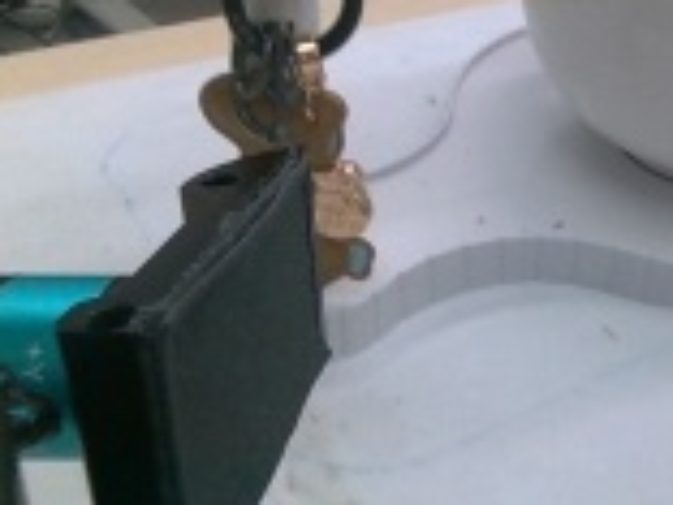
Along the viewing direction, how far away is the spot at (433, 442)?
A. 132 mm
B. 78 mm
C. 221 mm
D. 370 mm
C. 221 mm

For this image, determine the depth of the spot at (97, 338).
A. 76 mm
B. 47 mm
A. 76 mm

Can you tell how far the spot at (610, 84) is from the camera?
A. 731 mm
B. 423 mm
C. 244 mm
C. 244 mm

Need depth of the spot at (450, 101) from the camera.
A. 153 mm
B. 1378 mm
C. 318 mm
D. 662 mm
C. 318 mm

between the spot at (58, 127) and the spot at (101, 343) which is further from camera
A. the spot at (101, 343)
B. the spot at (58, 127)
B. the spot at (58, 127)

